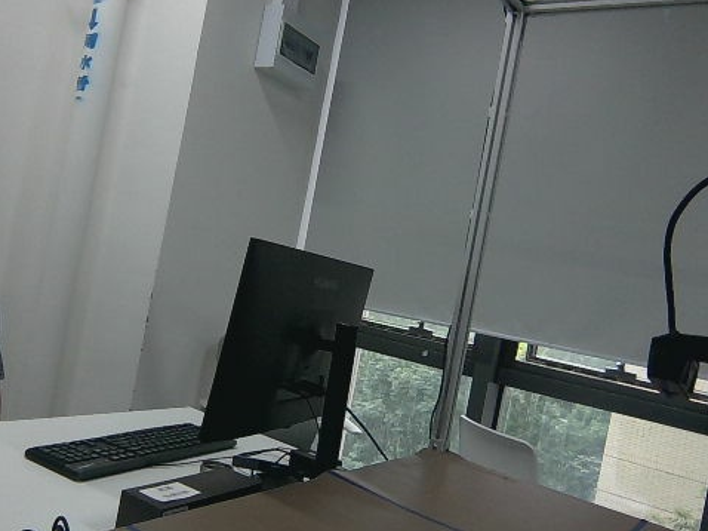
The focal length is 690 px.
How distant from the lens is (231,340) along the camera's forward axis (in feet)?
3.308

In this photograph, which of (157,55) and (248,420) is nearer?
(248,420)

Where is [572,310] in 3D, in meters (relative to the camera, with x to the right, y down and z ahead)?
(0.791, 0.165, 2.557)

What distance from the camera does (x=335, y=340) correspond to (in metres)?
1.239

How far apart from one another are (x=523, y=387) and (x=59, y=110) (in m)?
2.080

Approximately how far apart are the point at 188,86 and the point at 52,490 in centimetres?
161.6

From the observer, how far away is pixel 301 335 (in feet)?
3.969

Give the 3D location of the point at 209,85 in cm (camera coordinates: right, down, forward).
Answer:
(-51.3, -64.0, 242.3)

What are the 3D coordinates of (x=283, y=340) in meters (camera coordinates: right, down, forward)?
(-0.119, 0.127, 1.155)

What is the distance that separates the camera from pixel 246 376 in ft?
3.507

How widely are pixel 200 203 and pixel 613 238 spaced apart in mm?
1486

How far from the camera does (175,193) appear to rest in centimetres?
234.5

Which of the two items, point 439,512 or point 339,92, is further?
point 339,92

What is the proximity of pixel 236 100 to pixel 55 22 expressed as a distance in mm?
698

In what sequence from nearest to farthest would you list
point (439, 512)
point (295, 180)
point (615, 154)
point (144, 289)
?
point (439, 512) → point (144, 289) → point (615, 154) → point (295, 180)

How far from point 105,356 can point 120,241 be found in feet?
1.349

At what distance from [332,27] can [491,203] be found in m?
1.931

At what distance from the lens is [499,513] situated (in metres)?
1.068

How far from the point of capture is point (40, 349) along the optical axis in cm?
237.1

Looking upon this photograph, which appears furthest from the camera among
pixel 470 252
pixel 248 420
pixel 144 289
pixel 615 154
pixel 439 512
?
pixel 615 154

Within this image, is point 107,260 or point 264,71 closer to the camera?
point 107,260

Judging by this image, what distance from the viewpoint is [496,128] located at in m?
1.442

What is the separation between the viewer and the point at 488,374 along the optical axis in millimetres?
2745
